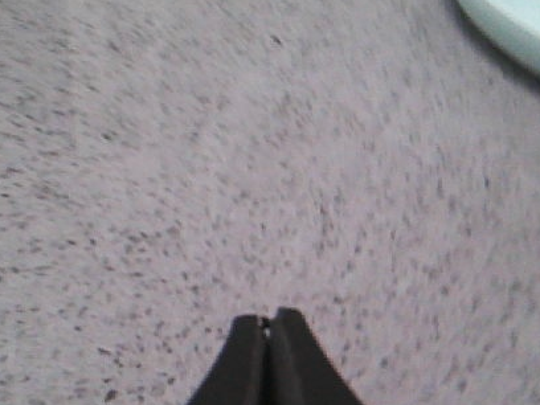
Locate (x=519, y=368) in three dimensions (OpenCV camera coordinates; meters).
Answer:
(0.061, 0.041, 0.160)

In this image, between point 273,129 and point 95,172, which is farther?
point 273,129

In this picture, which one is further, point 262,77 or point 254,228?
point 262,77

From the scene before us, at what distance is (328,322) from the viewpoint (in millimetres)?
163

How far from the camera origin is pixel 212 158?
200 millimetres

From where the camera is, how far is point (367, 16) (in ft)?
0.913

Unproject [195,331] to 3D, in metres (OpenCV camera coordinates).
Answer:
(-0.018, 0.031, 0.155)

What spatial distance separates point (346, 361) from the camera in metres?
0.155

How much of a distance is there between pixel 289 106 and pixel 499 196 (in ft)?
0.248

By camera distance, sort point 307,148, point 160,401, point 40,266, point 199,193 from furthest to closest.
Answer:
point 307,148, point 199,193, point 40,266, point 160,401

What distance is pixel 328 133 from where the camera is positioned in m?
0.217

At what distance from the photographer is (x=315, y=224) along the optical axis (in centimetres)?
18.6

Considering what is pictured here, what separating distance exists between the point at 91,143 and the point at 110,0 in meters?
0.087

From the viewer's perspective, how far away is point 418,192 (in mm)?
202

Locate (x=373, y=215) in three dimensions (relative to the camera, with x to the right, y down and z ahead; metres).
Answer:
(0.031, 0.004, 0.192)

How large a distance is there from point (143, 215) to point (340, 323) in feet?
0.202

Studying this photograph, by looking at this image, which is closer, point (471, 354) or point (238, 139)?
point (471, 354)

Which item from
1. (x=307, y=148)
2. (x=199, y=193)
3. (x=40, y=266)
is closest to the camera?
(x=40, y=266)

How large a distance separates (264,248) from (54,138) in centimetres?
7.3

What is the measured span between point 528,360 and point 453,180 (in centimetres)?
6.5

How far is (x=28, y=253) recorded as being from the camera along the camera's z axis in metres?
0.165

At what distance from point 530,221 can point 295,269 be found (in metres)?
0.078

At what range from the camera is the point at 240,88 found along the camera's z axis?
229 mm
